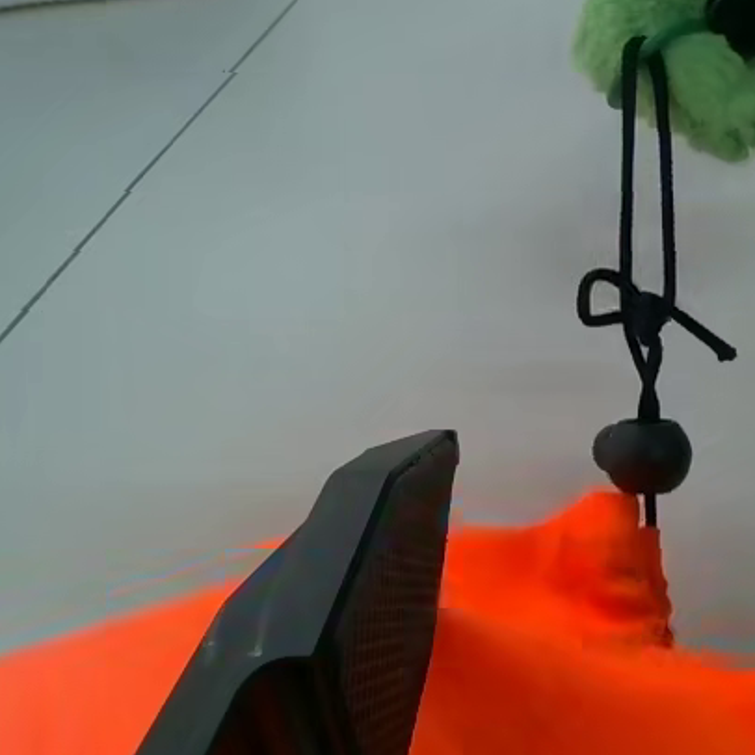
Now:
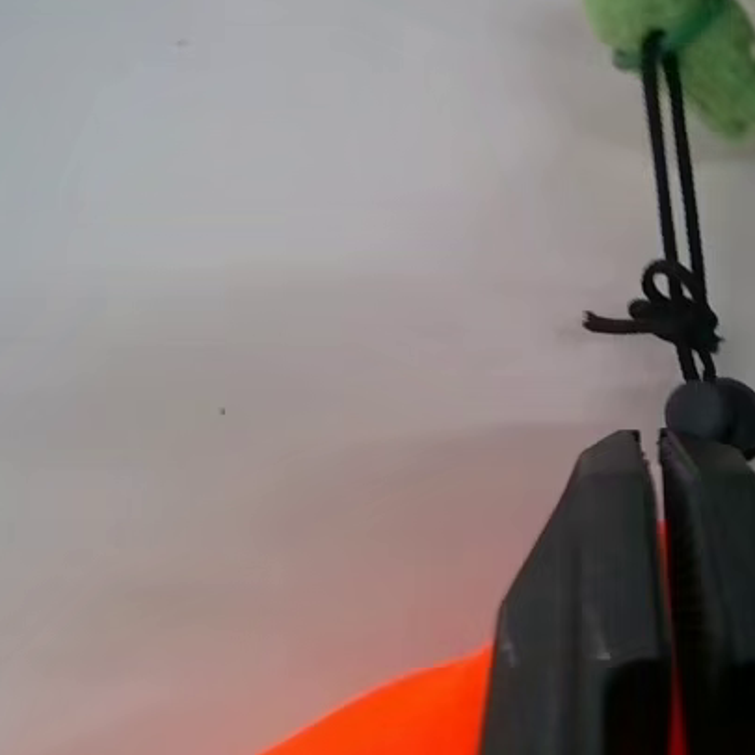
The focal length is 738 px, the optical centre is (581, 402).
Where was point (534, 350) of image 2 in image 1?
[538, 344]
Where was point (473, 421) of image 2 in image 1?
[494, 383]
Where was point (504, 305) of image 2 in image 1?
[521, 318]
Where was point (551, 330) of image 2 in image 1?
[550, 332]
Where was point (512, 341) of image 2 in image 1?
[524, 338]
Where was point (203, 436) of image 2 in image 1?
[327, 393]
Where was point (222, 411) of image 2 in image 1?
[339, 380]
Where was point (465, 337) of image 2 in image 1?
[495, 337]
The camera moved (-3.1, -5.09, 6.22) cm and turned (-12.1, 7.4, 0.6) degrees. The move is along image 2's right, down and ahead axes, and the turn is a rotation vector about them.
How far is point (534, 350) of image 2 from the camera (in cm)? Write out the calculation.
Match in image 1: (538, 344)
Lens distortion: small
Corrected for the turn = (538, 344) rotated by (12.1, -7.4, -0.6) degrees = (435, 181)
Shift in y = 181 − 350 = -169 px
Pixels from centre = 181 − 402 = -221 px
Depth = (focal length × move down − pixels from centre × move ahead) ÷ shift = (738 × (-5.09) − (-221) × 6.22) ÷ (-169) = (-3756.42 − (-1374.62)) ÷ (-169) = -2381.8 ÷ (-169) = 14.1 cm
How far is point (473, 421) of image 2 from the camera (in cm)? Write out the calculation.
Match in image 1: (494, 383)
Lens distortion: small
Corrected for the turn = (494, 383) rotated by (12.1, -7.4, -0.6) degrees = (390, 223)
Shift in y = 223 − 421 = -198 px
Pixels from centre = 223 − 402 = -179 px
Depth = (focal length × move down − pixels from centre × move ahead) ÷ shift = (738 × (-5.09) − (-179) × 6.22) ÷ (-198) = (-3756.42 − (-1113.38)) ÷ (-198) = -2643.04 ÷ (-198) = 13.3 cm
